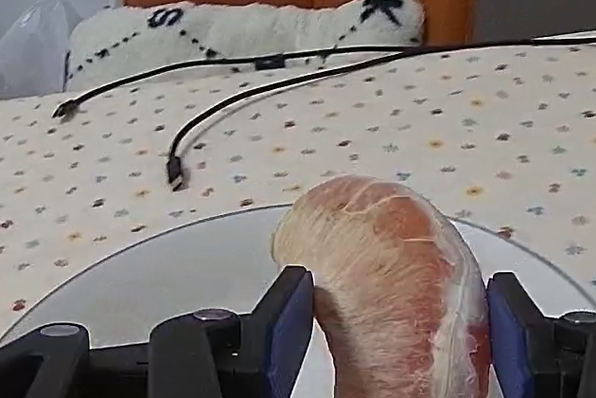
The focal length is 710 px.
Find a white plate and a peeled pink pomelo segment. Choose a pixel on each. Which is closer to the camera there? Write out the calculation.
White plate: at (218, 261), depth ≈ 25.8 cm
Peeled pink pomelo segment: at (401, 303), depth ≈ 12.2 cm
Depths: 12.2 < 25.8
Closer to the camera: peeled pink pomelo segment
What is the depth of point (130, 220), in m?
0.34
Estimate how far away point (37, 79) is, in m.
1.51
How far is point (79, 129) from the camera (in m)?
0.45
